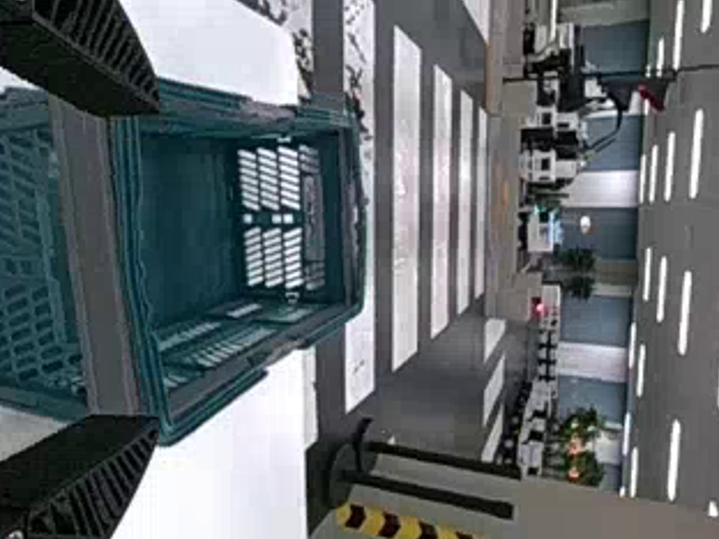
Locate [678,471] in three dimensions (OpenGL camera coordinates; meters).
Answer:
(4.635, -2.936, -7.282)

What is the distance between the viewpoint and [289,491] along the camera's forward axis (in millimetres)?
718

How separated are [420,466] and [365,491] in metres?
0.66

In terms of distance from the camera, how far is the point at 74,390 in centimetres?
30.0

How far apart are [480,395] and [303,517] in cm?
619.2

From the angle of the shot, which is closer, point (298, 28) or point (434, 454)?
point (298, 28)

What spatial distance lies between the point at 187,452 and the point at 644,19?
15518 mm

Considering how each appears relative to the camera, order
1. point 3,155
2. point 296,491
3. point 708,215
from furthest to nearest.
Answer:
point 708,215 → point 296,491 → point 3,155

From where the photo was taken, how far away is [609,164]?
13341mm

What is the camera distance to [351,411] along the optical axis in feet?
9.19

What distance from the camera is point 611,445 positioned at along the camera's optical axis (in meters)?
12.30

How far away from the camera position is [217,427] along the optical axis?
0.57 metres

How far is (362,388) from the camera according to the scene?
9.584ft

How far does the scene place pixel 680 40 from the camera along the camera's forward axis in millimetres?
8547

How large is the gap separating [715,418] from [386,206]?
520.2 cm

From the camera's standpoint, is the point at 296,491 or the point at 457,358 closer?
the point at 296,491

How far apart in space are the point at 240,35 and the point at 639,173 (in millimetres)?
14716

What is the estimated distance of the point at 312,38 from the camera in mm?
2196

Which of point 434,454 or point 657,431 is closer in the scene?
point 434,454

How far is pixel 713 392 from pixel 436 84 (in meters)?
5.00

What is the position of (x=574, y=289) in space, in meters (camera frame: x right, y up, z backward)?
(5.894, -0.538, -13.734)

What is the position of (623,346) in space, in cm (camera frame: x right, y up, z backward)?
(699.2, -205.2, -1329.6)

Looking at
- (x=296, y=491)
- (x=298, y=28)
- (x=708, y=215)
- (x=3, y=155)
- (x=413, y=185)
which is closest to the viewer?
(x=3, y=155)
